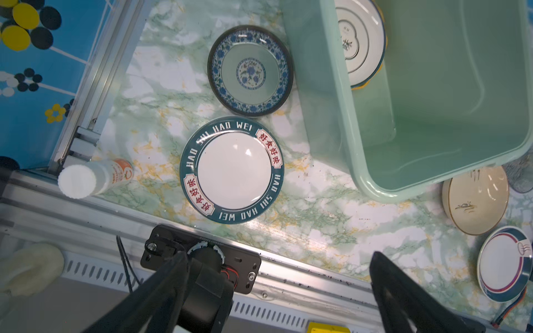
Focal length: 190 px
What's the distance to the white pill bottle from the camera position? Answer in m. Return JSON.
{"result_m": 0.239}
Check whether the width of the white pill bottle is under 0.1 m. Return JSON.
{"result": true}
The blue-green patterned plate at [250, 70] — depth? Answer in m. Return JSON.
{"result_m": 0.347}
If I drew a straight line from the teal-rimmed white plate at [231, 170] to the blue-green patterned plate at [250, 70], how long would it be? Answer in m. Return JSON.
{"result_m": 0.177}
